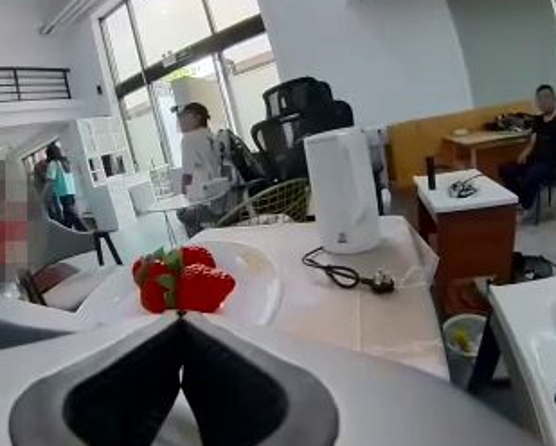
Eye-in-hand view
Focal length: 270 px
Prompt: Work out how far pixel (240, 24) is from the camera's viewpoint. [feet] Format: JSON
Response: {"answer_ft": 12.0}

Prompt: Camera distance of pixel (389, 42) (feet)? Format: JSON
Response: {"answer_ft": 10.3}

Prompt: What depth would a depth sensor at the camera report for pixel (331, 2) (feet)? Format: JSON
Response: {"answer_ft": 10.1}

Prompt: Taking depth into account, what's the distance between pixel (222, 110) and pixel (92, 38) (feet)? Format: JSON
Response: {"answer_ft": 11.5}

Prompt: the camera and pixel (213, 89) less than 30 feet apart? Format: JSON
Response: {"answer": true}

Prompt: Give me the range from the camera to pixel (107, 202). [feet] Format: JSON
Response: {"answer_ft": 11.3}

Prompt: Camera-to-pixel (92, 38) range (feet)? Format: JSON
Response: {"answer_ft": 12.6}

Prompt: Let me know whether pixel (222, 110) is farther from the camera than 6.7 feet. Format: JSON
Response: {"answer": true}

